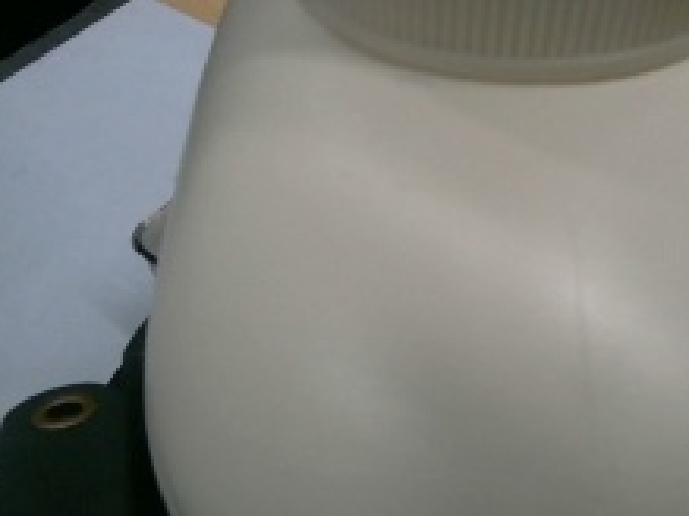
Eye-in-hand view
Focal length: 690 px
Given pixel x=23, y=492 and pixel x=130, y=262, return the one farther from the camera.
For pixel x=23, y=492 versus pixel x=130, y=262, the deeper object is pixel x=130, y=262.
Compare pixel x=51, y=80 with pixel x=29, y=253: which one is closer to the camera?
The nearer to the camera, of pixel x=51, y=80 and pixel x=29, y=253, is pixel x=29, y=253.
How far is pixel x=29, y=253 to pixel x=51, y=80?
The direct distance between pixel x=29, y=253 and pixel x=51, y=80 works out to 16.0 cm.
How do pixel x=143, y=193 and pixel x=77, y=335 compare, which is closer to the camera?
Looking at pixel x=143, y=193 and pixel x=77, y=335, the camera sits closer to pixel x=77, y=335.
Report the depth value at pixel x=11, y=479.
The depth of pixel x=11, y=479 is 7.2 cm.
